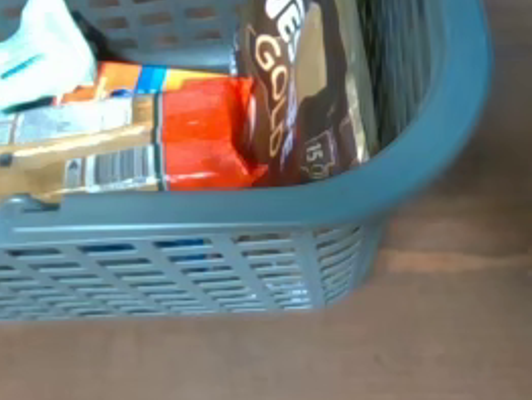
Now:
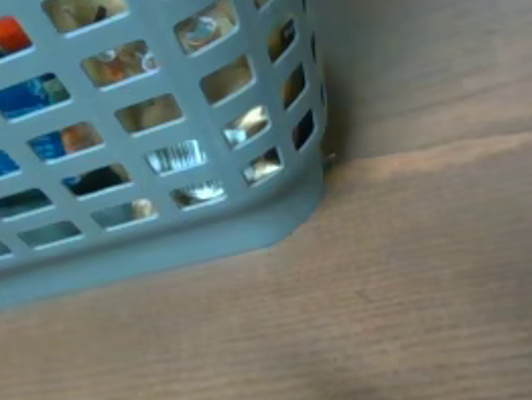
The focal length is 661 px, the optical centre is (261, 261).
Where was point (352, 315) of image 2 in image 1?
[371, 373]
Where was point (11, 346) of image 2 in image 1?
[144, 348]
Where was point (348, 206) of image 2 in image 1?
[373, 288]
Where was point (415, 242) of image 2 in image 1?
[412, 328]
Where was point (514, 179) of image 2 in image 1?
[476, 295]
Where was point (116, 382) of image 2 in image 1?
[225, 390]
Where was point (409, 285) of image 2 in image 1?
[406, 358]
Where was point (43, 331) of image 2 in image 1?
[167, 342]
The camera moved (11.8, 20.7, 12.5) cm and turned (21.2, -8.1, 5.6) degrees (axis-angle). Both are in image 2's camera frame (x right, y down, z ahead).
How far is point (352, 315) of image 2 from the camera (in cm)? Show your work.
Same point in image 1: (371, 373)
Lens distortion: small
Corrected for the turn = (371, 373) rotated by (-21.2, 8.1, -5.6) degrees = (521, 646)
Shift in y = 646 - 315 = 331 px
Pixels from centre = 646 - 261 = 385 px
Depth = (focal length × move down - pixels from centre × move ahead) / shift = (661 × 20.7 - 385 × 12.5) / 331 = (13682.7 - 4812.5) / 331 = 8870.2 / 331 = 26.8 cm
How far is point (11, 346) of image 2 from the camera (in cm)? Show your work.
Same point in image 1: (144, 348)
Lens distortion: small
Corrected for the turn = (144, 348) rotated by (-21.2, 8.1, -5.6) degrees = (254, 627)
Shift in y = 627 - 346 = 281 px
Pixels from centre = 627 - 261 = 366 px
Depth = (focal length × move down - pixels from centre × move ahead) / shift = (661 × 20.7 - 366 × 12.5) / 281 = (13682.7 - 4575) / 281 = 9107.7 / 281 = 32.4 cm
